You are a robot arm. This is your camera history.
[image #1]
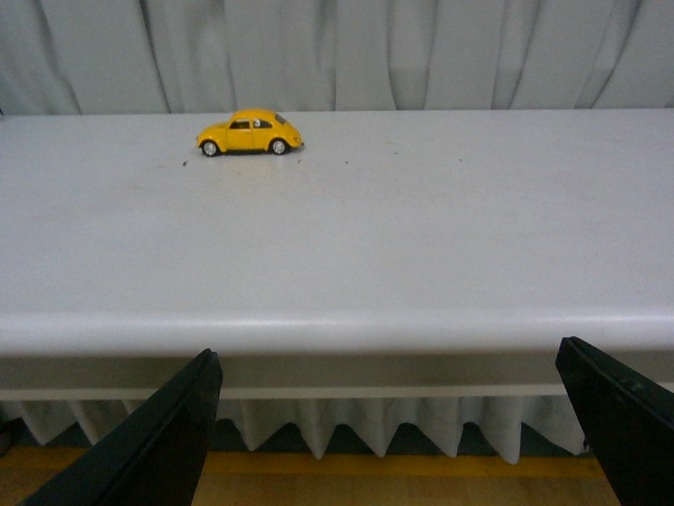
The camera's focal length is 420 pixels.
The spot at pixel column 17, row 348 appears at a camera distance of 10 inches.
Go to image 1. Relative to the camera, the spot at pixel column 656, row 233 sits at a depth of 13 inches.
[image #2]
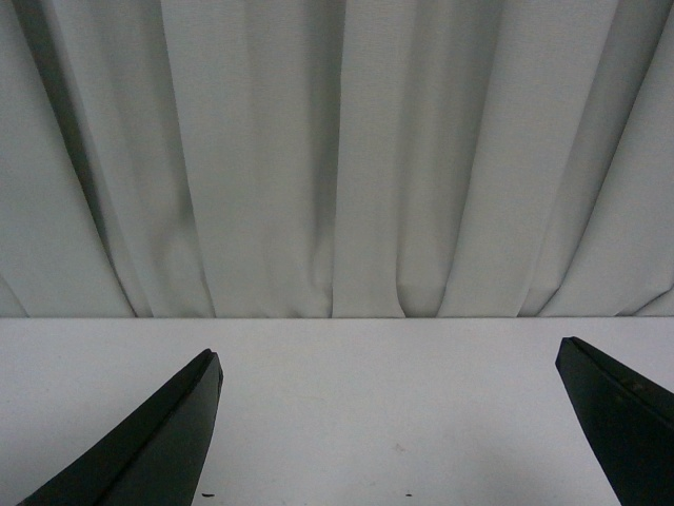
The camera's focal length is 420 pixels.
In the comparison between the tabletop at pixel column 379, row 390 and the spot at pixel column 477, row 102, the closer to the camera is the spot at pixel column 477, row 102.
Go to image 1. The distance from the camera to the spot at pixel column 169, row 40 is 23 inches.
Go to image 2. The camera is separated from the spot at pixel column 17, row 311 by 20 inches.
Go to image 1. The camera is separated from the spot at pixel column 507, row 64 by 23 inches.
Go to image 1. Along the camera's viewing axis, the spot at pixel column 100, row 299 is 11 inches out.
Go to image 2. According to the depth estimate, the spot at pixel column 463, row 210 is 16 inches from the camera.
